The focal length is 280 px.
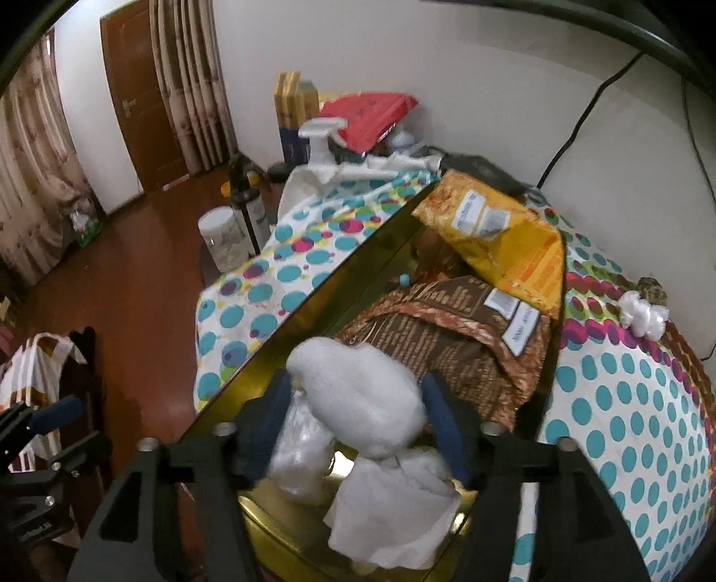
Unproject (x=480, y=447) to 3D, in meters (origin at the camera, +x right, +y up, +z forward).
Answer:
(0.038, -0.044, 0.070)

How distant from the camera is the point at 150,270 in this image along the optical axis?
4.148 feet

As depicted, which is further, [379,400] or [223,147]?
[223,147]

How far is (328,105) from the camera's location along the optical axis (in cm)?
48.7

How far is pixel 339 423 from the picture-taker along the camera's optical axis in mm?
112

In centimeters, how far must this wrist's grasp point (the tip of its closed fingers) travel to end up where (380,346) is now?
3.9

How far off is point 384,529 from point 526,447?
7.6 cm

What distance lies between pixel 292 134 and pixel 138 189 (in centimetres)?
268.5

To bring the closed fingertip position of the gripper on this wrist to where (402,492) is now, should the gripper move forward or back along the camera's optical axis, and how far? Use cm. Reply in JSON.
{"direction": "back", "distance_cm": 2.9}

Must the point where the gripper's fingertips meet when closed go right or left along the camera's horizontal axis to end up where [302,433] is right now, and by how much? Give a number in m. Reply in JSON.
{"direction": "left", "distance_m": 0.030}

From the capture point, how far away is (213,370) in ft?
0.646

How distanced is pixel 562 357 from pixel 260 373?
0.240 meters

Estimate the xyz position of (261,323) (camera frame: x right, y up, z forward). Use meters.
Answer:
(-0.081, -0.017, 0.225)

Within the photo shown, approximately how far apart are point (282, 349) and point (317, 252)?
13.9 centimetres

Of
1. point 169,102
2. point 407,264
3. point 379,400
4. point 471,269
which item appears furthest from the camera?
point 169,102

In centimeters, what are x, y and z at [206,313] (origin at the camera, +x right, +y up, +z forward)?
(-14.4, -0.9, 23.6)

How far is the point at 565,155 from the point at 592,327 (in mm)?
256

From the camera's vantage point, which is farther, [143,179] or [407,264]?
[143,179]

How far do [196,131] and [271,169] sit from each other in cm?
215.8

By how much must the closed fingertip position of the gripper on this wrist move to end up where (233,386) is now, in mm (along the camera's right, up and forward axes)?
(-70, -9, 8)

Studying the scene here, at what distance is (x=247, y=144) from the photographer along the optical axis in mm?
1781

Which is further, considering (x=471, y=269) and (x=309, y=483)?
(x=471, y=269)

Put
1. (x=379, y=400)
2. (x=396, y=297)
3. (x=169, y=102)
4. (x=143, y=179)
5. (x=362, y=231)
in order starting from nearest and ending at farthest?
1. (x=379, y=400)
2. (x=396, y=297)
3. (x=362, y=231)
4. (x=169, y=102)
5. (x=143, y=179)

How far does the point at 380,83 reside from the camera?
47.5 centimetres

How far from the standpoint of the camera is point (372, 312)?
200mm

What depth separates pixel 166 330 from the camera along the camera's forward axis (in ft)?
3.261

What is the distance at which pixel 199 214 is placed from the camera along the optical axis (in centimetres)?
157.9
